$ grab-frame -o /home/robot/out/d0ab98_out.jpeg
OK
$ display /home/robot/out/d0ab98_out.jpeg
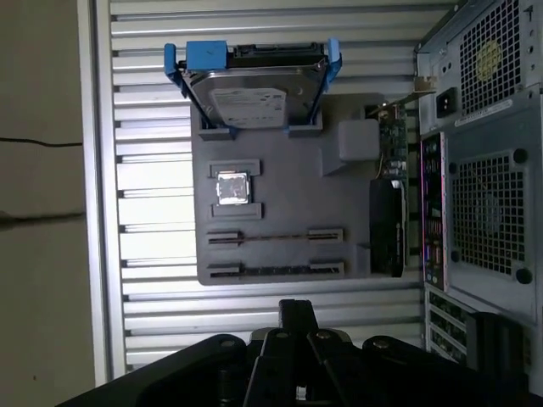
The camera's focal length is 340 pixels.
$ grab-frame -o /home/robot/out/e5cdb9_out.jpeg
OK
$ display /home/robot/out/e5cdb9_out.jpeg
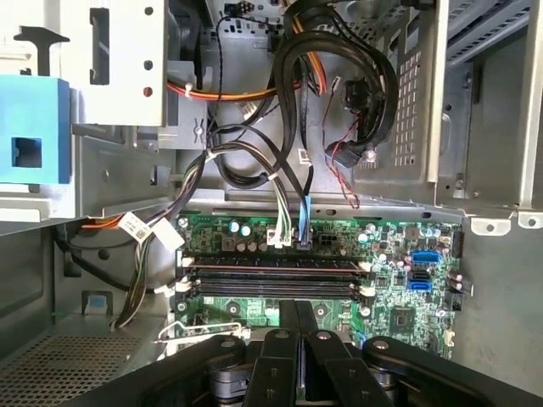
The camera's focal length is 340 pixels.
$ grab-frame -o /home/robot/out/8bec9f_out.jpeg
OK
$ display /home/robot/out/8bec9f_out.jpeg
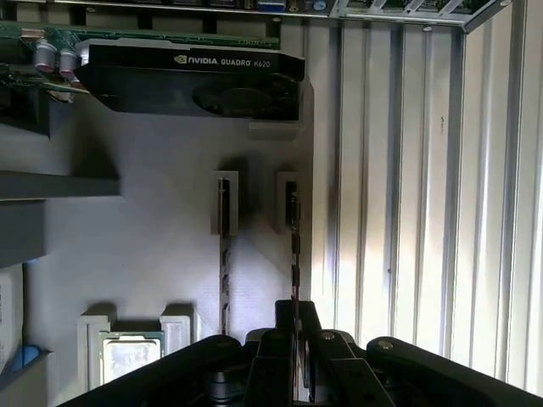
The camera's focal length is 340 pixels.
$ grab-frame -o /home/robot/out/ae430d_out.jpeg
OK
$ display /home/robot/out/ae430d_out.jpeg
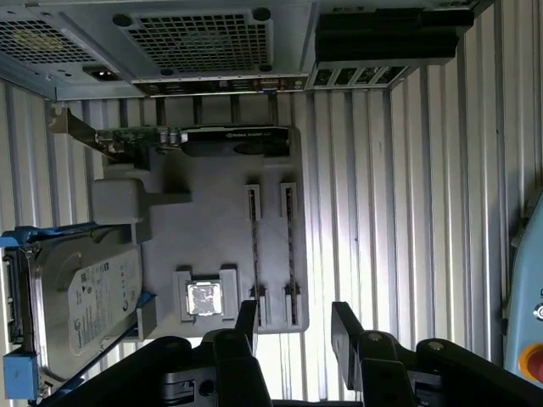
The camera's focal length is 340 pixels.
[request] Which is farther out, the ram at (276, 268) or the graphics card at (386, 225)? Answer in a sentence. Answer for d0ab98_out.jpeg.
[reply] The farther one is the ram.
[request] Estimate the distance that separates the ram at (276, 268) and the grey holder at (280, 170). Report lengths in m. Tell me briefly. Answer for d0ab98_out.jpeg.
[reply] Around 0.110 meters.
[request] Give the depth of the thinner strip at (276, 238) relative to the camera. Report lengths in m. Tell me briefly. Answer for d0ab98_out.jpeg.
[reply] About 0.371 meters from the camera.
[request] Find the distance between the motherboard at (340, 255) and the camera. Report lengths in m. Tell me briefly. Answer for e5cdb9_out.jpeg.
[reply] Looks like 0.285 meters.
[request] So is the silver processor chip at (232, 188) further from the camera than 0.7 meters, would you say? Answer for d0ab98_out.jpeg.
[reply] no
